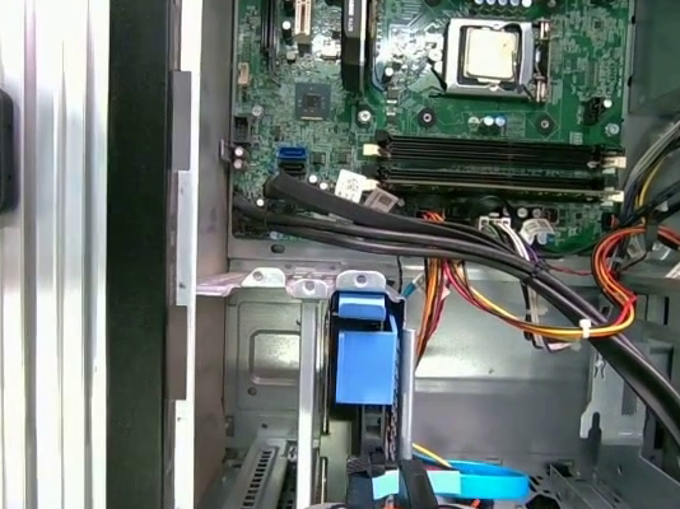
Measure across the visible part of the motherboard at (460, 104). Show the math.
Real span ~ 24.2 cm
Opposite edges: (236, 94), (621, 112)
Span in pixels = sqrt((621 - 236)**2 + (112 - 94)**2) = 385 px
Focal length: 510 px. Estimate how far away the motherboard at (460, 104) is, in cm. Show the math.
Distance = focal length * real span / span in pixels = 510 * 24.2 / 385 = 32.1 cm
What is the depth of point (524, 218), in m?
0.309
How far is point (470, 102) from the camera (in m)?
0.313
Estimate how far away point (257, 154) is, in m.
0.310
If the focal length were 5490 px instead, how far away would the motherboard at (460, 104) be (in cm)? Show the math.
Distance = focal length * real span / span in pixels = 5490 * 24.2 / 385 = 345.1 cm
